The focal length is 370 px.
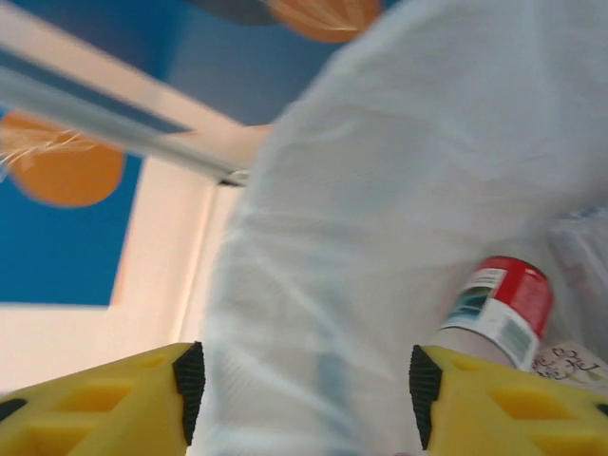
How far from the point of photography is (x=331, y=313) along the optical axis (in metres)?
0.22

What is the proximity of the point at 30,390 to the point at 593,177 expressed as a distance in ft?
0.94

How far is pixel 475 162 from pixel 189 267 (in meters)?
0.58

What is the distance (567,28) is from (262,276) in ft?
0.51

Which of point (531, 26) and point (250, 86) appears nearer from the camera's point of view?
point (531, 26)

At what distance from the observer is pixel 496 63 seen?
5.74 inches

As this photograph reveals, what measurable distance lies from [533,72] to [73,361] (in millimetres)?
664

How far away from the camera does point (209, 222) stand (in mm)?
696

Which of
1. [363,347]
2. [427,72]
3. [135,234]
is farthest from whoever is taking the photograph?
[135,234]

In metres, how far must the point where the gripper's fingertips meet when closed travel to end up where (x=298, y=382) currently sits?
0.10

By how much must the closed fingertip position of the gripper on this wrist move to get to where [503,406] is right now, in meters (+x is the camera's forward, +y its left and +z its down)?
(-0.022, -0.038, 0.001)

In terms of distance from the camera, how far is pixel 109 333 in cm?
60.1

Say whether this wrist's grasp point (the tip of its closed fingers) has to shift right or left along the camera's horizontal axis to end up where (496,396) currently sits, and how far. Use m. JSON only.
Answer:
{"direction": "right", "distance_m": 0.036}

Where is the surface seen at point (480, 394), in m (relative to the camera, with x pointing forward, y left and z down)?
(0.067, -0.032, 0.030)

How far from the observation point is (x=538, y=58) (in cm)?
14.3

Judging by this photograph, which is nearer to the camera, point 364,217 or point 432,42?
point 432,42

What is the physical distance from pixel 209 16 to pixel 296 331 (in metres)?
0.20

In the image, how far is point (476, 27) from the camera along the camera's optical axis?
0.13m

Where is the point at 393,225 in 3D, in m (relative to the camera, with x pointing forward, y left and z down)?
(0.232, -0.057, -0.002)

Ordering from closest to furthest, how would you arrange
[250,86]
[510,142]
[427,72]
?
[427,72] < [510,142] < [250,86]

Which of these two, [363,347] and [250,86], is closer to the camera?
[363,347]

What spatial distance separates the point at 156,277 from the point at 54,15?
0.45 meters

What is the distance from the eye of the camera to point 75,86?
43.7 cm

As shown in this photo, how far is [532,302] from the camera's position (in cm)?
25.1

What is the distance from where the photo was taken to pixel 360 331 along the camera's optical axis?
0.768ft

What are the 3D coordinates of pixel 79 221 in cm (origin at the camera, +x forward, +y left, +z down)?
(55.0, 33.1, -0.9)

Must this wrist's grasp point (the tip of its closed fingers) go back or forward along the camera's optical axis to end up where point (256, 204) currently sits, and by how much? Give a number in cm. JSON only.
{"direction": "forward", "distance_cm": 8.1}
